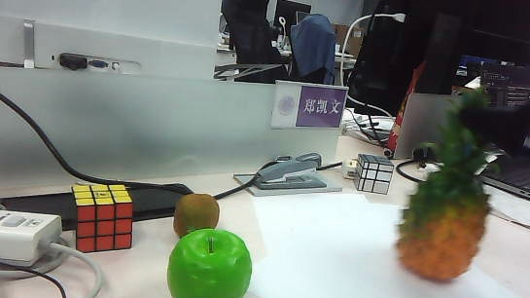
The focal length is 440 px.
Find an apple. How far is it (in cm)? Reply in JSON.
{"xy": [209, 267], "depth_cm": 38.2}
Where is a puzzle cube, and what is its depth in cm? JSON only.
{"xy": [103, 205], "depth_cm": 47.2}
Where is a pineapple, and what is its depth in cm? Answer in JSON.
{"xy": [442, 226], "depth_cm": 49.9}
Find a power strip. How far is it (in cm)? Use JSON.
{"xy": [2, 235], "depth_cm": 41.1}
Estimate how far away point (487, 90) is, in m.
0.980
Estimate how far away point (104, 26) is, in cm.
74.0
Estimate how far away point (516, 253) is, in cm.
65.3
